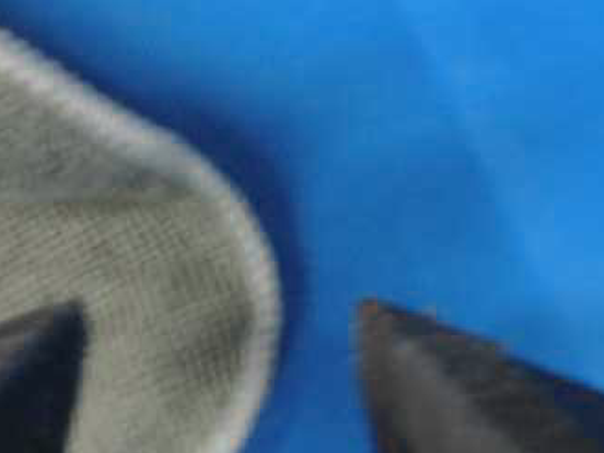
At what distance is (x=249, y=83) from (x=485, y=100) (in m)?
0.041

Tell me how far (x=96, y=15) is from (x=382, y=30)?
0.165 ft

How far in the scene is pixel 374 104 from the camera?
210 mm

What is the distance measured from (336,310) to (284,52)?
0.046 m

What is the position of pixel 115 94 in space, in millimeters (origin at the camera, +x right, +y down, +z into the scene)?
(-33, -23, 210)

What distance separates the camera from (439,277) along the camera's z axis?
20.5 centimetres

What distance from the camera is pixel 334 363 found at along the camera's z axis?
204 millimetres

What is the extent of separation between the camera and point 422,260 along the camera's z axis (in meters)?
0.205

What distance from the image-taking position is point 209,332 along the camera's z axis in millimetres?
199

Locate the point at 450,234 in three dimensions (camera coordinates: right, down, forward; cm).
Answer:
(2.5, 0.1, 20.6)

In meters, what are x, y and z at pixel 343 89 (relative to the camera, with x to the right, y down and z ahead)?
(0.007, -0.024, 0.210)

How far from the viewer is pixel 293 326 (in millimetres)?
205

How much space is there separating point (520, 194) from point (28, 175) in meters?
0.083

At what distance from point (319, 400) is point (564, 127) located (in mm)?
63

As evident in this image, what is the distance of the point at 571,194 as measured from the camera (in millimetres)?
207

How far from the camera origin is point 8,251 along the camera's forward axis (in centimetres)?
19.9

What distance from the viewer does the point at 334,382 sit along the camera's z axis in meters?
0.203
